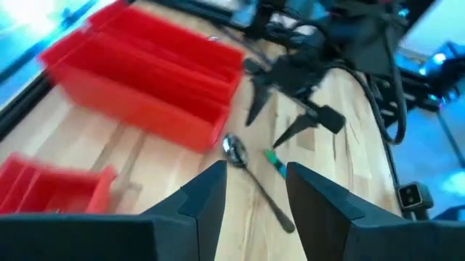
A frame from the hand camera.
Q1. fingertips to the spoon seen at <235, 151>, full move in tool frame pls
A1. left: 0.4 in / down: 5.0 in / forward: 12.0 in

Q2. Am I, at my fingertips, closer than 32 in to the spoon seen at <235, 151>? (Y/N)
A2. Y

